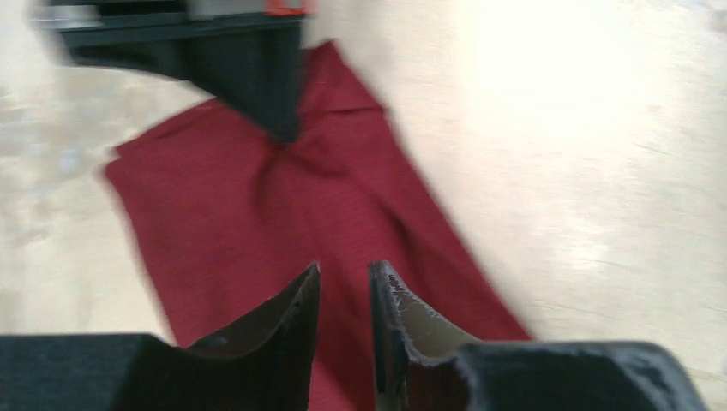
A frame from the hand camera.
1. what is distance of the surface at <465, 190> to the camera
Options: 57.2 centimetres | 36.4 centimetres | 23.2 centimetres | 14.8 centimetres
23.2 centimetres
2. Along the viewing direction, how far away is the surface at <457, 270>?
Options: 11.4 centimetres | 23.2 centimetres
23.2 centimetres
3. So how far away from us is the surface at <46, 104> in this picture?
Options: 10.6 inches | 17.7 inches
10.6 inches
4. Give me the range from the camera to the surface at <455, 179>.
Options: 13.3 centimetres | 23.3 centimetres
23.3 centimetres
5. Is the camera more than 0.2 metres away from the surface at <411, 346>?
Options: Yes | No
No
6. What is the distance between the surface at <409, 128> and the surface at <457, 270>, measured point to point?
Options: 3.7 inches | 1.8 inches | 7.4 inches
3.7 inches
